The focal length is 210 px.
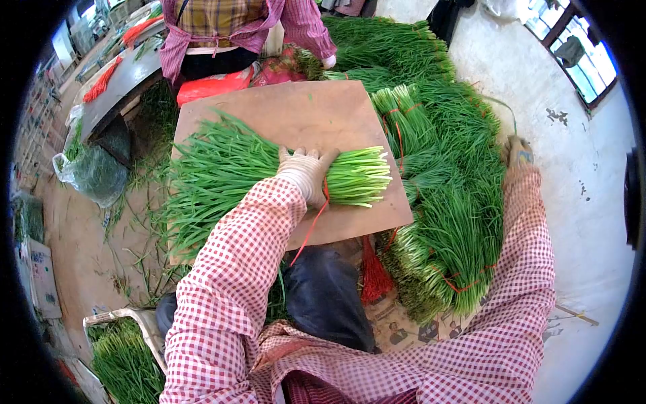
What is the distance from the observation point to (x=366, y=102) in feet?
1.867

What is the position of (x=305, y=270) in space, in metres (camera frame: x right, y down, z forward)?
(-0.036, 0.139, 0.374)

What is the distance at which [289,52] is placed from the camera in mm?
1161

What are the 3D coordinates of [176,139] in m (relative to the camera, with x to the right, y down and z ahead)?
(-0.423, -0.165, 0.462)

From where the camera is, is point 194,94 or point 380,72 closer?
point 194,94

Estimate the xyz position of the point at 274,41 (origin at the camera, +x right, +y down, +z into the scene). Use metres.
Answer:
(-0.335, -1.026, 1.040)

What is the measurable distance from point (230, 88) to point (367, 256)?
857 millimetres

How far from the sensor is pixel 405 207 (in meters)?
0.485

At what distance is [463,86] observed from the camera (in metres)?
0.948

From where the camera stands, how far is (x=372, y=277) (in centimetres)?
78.6

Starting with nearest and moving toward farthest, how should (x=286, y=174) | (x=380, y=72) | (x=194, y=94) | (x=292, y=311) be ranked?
(x=286, y=174) < (x=292, y=311) < (x=194, y=94) < (x=380, y=72)

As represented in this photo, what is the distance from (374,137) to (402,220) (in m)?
0.236

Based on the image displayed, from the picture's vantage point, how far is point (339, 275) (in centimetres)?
37.2

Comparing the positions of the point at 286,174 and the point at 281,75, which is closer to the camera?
the point at 286,174

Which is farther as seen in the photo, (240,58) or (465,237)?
(240,58)

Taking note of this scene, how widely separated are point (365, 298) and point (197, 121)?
865 mm

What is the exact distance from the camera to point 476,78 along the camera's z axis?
3.035ft

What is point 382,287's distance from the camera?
78.3 centimetres

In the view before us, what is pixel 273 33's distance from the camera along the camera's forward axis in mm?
984

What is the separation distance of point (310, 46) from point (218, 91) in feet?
1.339

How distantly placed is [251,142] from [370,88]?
0.757m

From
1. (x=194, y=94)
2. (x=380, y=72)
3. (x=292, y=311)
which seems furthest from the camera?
(x=380, y=72)

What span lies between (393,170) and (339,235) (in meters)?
0.224
